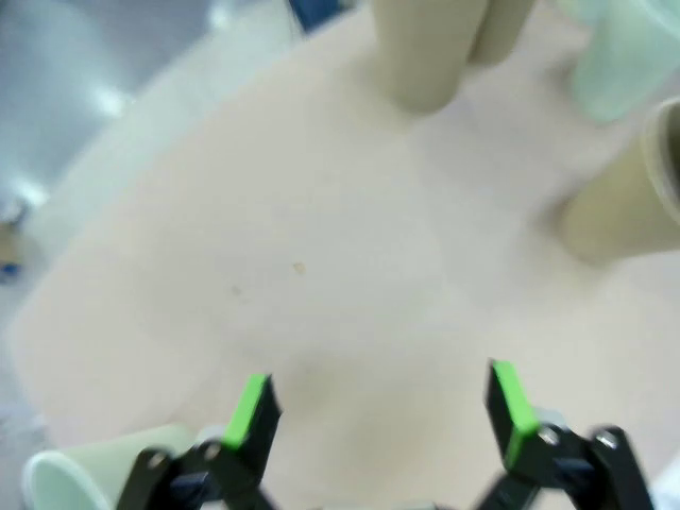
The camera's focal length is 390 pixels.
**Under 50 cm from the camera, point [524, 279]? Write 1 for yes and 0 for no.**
1

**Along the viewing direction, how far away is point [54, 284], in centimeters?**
Around 35.9 cm.

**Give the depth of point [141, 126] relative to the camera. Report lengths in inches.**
Around 55.4 in.

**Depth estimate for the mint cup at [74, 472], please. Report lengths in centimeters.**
Around 16.4 cm.

